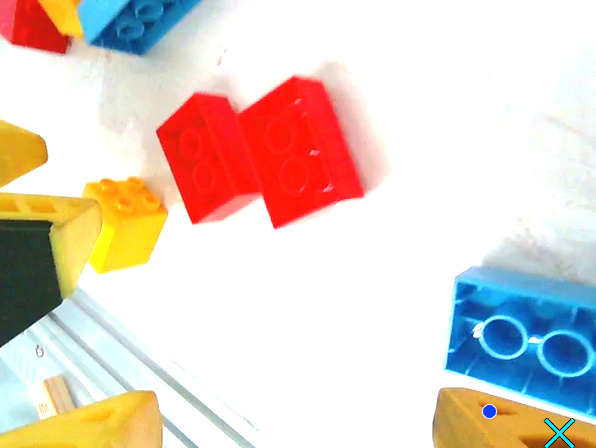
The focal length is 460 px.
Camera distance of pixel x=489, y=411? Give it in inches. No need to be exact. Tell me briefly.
Looking through the camera, pixel x=489, y=411 is about 3 inches away.
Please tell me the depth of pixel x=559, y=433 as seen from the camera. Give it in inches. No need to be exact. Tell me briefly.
The picture puts pixel x=559, y=433 at a depth of 3 inches.
